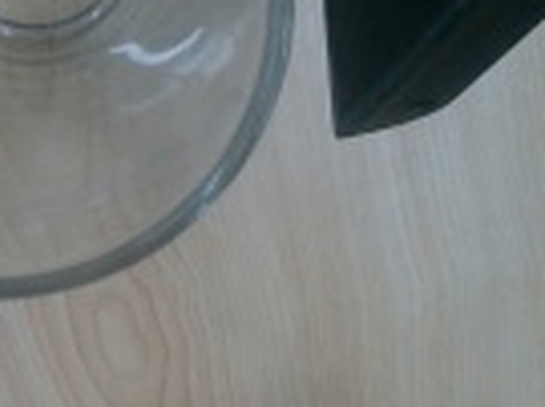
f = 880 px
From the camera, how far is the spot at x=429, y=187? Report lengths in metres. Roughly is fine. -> 0.23 metres.
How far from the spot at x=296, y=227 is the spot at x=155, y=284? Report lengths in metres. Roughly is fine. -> 0.04 metres.
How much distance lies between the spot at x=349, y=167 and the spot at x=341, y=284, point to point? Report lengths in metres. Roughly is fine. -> 0.03 metres.
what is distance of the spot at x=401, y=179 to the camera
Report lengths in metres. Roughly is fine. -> 0.23 metres.
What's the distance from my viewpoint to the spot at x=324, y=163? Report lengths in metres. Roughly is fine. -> 0.22 metres.
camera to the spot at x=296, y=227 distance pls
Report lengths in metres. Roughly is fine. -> 0.23 metres.
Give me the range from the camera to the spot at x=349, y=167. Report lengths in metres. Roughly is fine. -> 0.22 metres.
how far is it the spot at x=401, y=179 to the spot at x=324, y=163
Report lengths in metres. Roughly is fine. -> 0.02 metres.
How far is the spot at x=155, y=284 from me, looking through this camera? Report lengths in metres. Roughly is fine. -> 0.22 metres.
